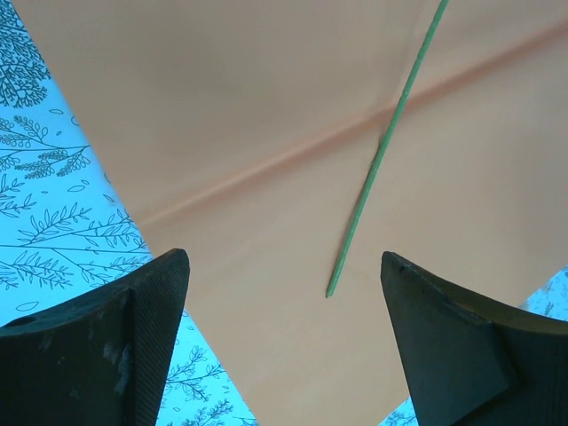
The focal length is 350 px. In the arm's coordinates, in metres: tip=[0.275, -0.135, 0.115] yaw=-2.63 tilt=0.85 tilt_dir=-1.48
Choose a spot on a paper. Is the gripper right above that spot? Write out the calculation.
Paper: at (267, 106)
Going straight down, the gripper lands at: (222, 225)
Error right in the picture: about 0.031 m
Error up in the picture: about 0.082 m
Picture right, in the arm's axes = (cos(yaw), sin(yaw)) = (cos(-2.63), sin(-2.63)) = (-0.872, -0.490)
Picture up, in the arm's axes = (-sin(yaw), cos(yaw)) = (0.490, -0.872)
Move = error right * picture right + error up * picture up = 0.031 * (-0.872, -0.490) + 0.082 * (0.490, -0.872) = (0.013, -0.087) m
Goal = tip + move = (0.275, -0.135) + (0.013, -0.087) = (0.288, -0.222) m
Length of the move = sqrt(0.013^2 + (-0.087)^2) = 0.088 m
Lined up (within 0.02 m)? 0.088 >= 0.02, so no
